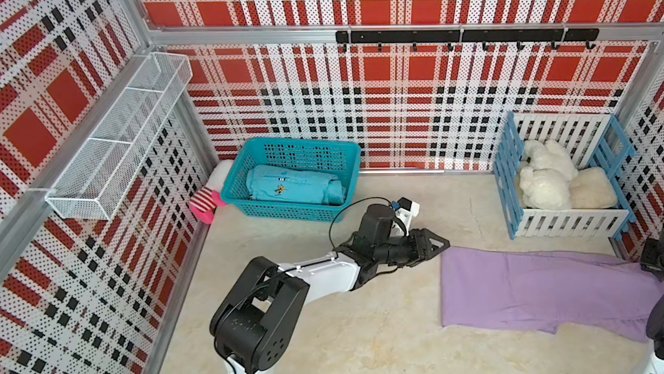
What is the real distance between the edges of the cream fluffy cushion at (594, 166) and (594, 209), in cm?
13.7
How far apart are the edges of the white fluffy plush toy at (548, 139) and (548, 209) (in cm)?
23.3
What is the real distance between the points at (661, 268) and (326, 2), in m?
0.899
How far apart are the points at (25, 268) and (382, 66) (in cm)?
81.4
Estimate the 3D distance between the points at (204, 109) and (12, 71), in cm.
52.0
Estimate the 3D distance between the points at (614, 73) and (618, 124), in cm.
14.3
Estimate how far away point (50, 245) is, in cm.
66.6
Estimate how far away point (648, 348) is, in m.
0.569
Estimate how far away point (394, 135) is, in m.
1.199
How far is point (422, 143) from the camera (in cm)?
122.4
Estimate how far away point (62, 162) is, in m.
0.663
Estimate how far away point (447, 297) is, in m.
0.944
